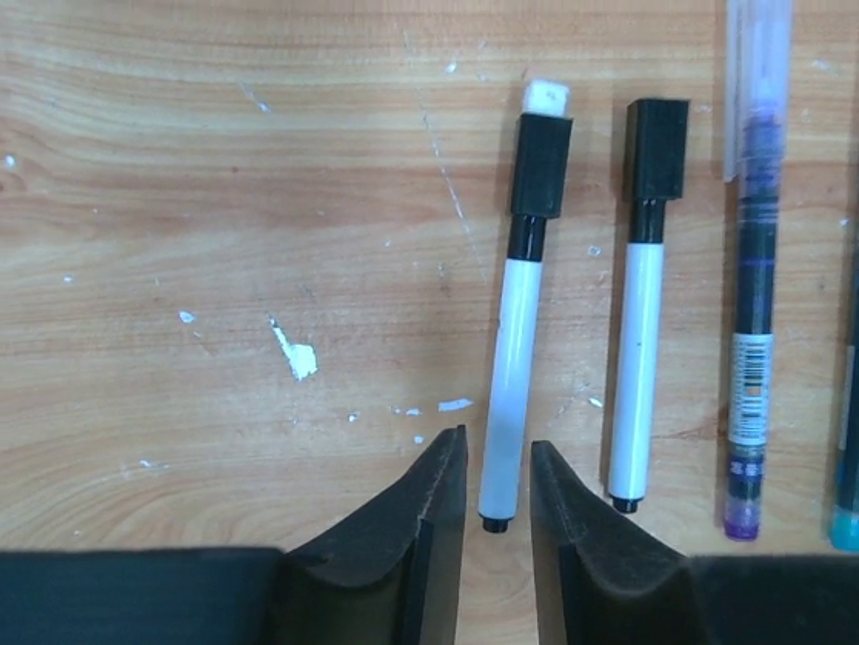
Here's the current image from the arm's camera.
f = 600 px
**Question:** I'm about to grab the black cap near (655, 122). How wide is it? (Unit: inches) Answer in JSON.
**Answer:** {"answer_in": 0.5}

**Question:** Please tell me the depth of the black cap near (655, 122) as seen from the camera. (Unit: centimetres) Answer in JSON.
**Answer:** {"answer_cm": 14.0}

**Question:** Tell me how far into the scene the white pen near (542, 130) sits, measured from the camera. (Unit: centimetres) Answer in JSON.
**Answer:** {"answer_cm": 13.8}

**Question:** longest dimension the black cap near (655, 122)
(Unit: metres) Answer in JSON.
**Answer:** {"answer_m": 0.023}

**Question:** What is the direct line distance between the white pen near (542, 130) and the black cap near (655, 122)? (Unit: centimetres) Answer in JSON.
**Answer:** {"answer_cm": 2.7}

